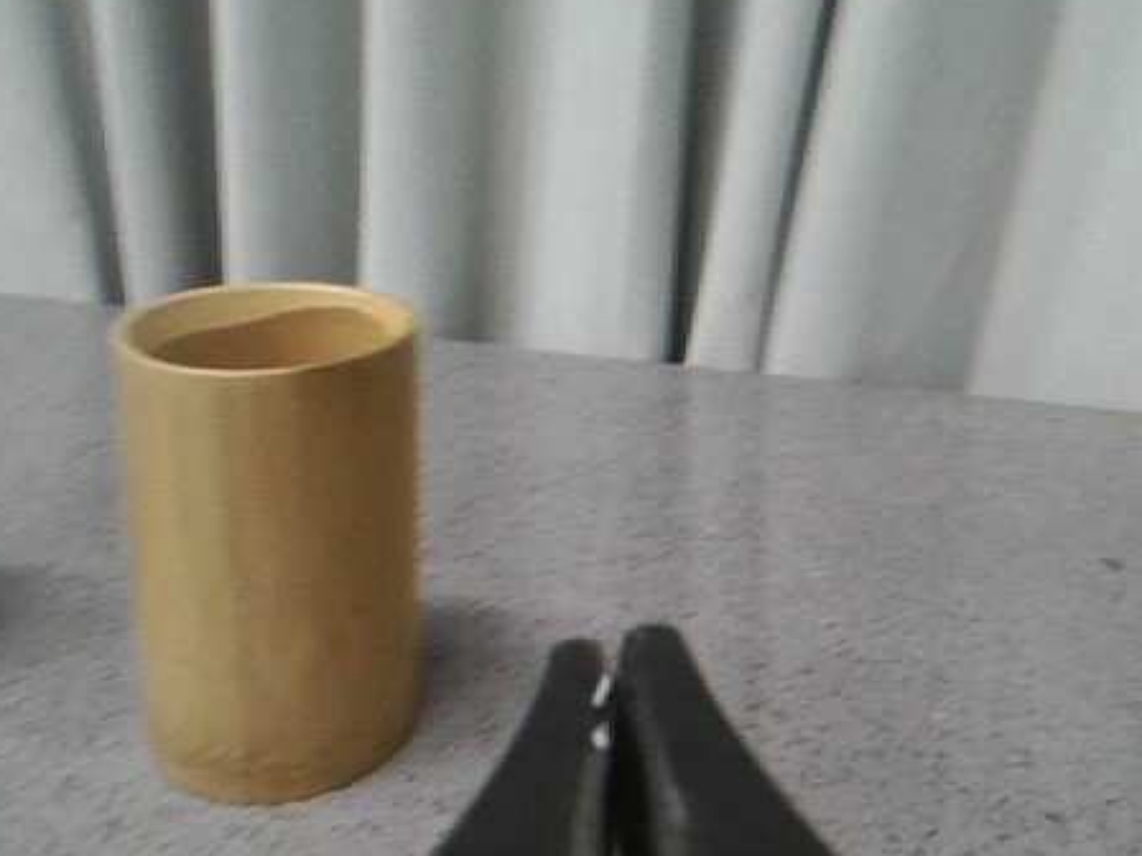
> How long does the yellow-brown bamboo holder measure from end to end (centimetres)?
14.9
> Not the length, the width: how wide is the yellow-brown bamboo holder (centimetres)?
7.4
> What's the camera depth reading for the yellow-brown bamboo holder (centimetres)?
30.9
